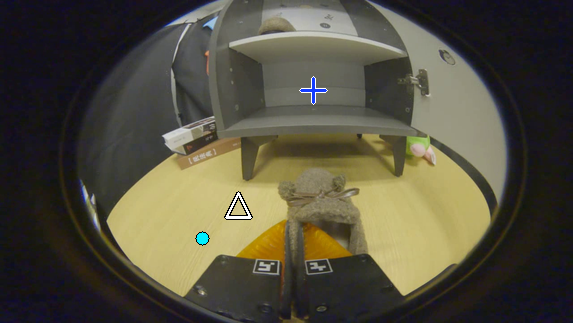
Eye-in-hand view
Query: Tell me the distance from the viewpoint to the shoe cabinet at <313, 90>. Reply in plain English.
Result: 40.0cm or so.
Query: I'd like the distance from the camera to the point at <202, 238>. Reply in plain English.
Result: The point at <202, 238> sits about 15.3cm away.
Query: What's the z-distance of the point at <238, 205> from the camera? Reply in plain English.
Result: That's 22.1cm.
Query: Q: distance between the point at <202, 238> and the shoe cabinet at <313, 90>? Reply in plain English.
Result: Looks like 50.0cm.
